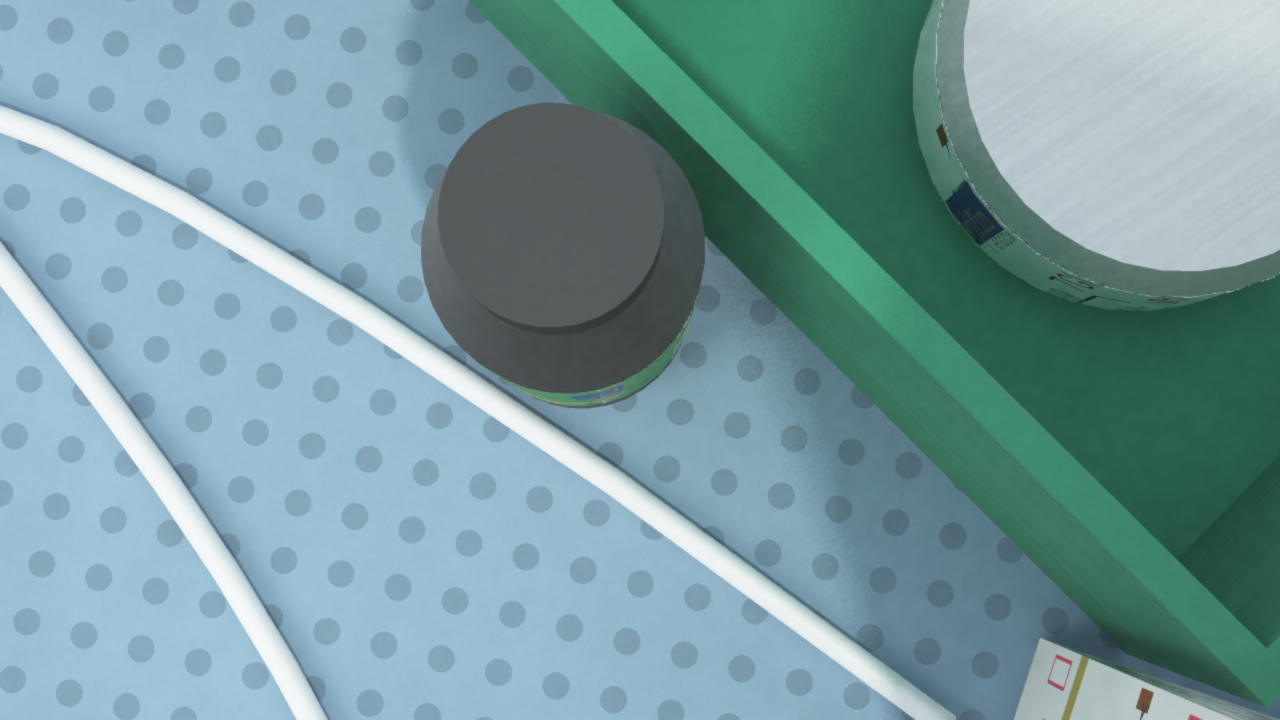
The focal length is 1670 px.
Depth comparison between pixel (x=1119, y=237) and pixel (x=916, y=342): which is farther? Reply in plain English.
Of pixel (x=1119, y=237) and pixel (x=916, y=342), the more remote from the camera is pixel (x=1119, y=237).
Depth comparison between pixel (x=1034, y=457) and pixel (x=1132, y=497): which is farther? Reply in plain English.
Of pixel (x=1034, y=457) and pixel (x=1132, y=497), the more remote from the camera is pixel (x=1132, y=497).
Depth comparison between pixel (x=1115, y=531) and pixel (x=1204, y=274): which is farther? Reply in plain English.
Of pixel (x=1115, y=531) and pixel (x=1204, y=274), the more remote from the camera is pixel (x=1204, y=274).
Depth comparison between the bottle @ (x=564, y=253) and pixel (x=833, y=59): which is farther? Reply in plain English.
Of the bottle @ (x=564, y=253) and pixel (x=833, y=59), the more remote from the camera is pixel (x=833, y=59).
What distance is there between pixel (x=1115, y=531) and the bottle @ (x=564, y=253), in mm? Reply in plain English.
In the real scene, pixel (x=1115, y=531) and the bottle @ (x=564, y=253) are separated by 97 millimetres, point to point.
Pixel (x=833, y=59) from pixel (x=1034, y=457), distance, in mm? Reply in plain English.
Pixel (x=833, y=59) and pixel (x=1034, y=457) sit about 109 millimetres from each other.
